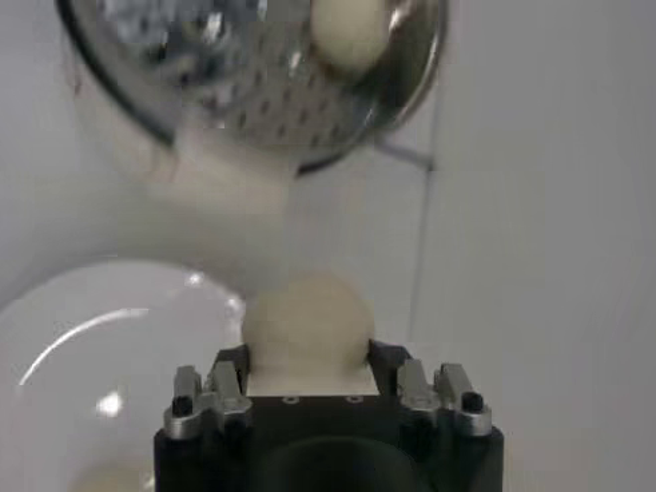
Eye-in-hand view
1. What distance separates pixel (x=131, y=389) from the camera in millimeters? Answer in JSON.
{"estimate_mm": 411}
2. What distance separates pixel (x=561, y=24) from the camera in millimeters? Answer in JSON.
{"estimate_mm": 553}
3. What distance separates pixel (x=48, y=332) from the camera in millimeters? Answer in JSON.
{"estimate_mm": 372}
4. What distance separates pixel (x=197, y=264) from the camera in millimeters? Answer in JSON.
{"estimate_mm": 461}
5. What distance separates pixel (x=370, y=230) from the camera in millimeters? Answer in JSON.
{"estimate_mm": 583}
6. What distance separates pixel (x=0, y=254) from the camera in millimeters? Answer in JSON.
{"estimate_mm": 368}
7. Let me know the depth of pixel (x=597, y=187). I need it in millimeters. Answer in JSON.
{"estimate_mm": 474}
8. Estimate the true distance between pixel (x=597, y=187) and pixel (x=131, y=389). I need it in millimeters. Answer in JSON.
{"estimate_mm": 512}
